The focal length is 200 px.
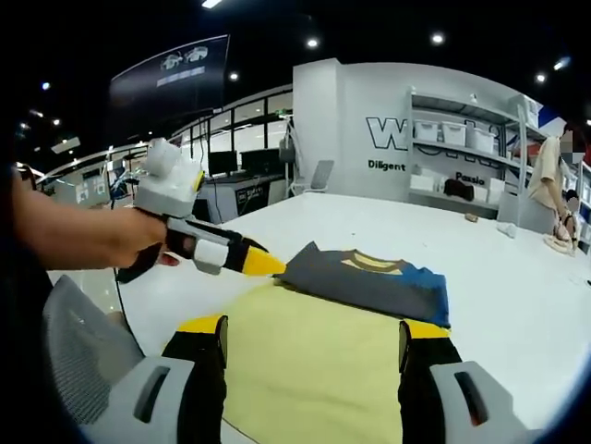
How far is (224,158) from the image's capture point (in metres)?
2.726

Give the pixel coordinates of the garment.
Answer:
[369, 282]

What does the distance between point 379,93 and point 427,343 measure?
301.3cm

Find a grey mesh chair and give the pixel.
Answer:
(65,361)

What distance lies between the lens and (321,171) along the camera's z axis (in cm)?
235.0

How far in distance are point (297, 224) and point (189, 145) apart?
19.478 feet

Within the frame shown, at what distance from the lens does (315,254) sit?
17.47 inches

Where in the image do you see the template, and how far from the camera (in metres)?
(314,361), 0.207 metres

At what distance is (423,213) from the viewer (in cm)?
83.3

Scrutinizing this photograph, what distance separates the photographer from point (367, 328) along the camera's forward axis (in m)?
0.253

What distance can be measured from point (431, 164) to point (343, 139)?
1287 mm

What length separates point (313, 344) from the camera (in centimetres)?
23.3

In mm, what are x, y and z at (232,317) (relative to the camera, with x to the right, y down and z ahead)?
(-119, 138, 276)

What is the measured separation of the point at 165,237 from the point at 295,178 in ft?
8.881

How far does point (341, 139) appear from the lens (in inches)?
97.27

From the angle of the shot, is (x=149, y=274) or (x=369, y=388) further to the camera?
(x=149, y=274)

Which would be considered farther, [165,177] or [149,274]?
[149,274]

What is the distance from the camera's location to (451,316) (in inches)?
9.53

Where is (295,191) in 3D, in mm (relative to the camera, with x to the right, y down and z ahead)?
(-162, -581, 2730)

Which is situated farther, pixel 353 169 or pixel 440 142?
pixel 353 169
